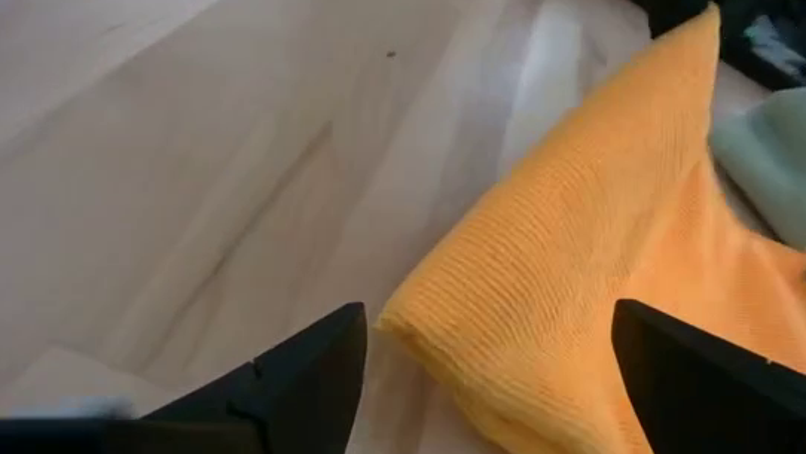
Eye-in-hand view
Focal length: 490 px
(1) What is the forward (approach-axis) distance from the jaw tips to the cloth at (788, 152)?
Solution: 194 mm.
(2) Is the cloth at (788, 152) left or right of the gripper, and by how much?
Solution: Right: 199 mm.
